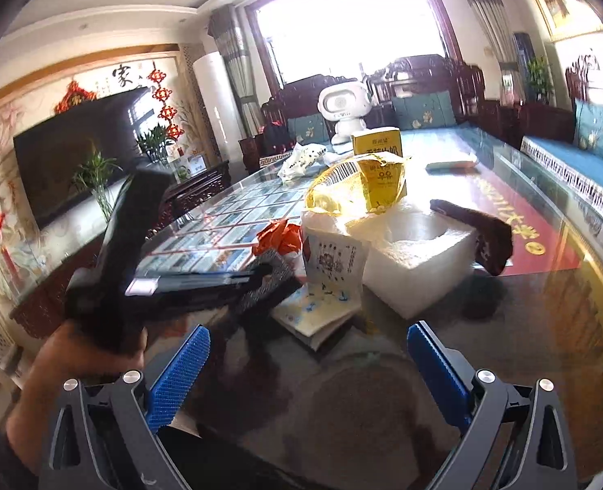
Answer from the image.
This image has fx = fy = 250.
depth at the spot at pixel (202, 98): 2.25 m
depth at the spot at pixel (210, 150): 2.55 m
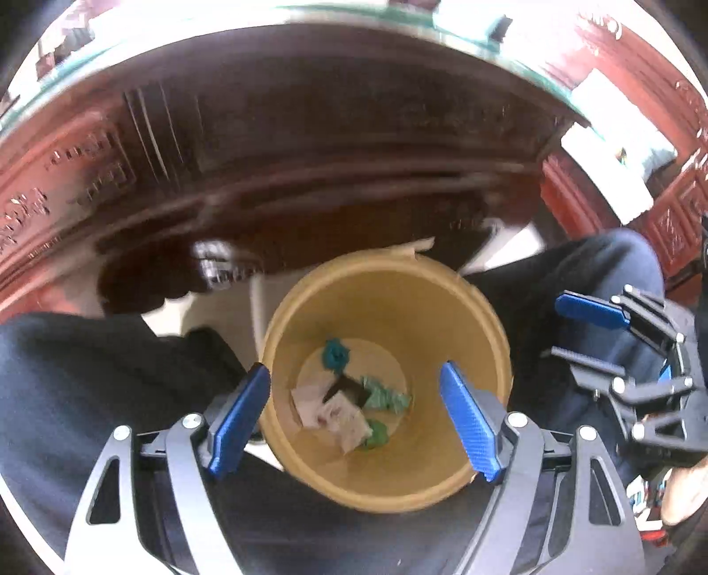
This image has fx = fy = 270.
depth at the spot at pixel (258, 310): 0.52 m
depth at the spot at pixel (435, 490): 0.22 m
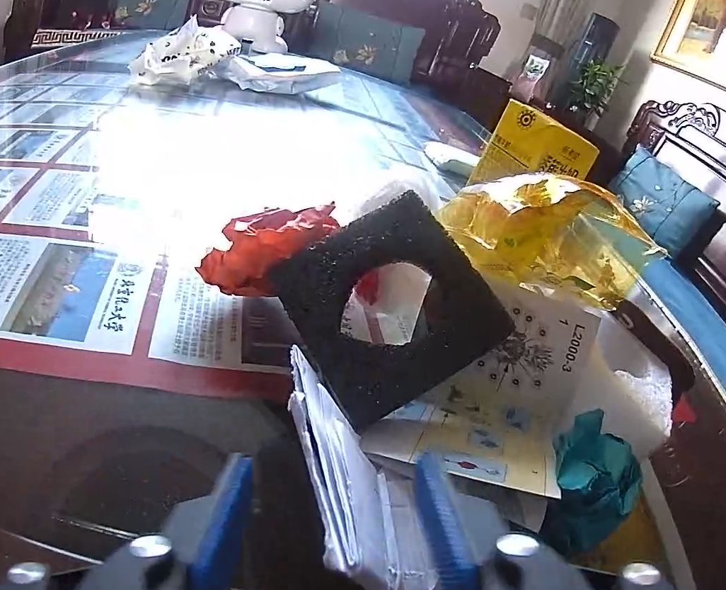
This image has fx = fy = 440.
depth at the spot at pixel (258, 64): 0.54 m
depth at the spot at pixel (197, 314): 0.17 m
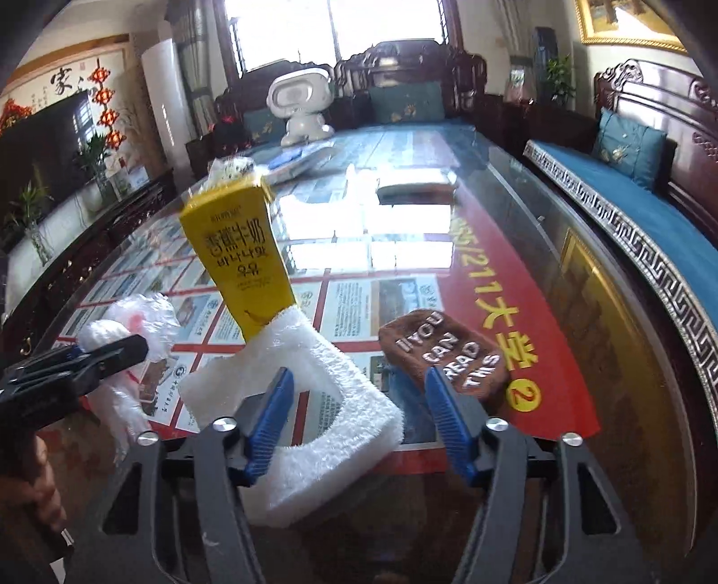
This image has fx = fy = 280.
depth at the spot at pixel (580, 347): 0.16 m
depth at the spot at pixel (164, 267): 0.34 m
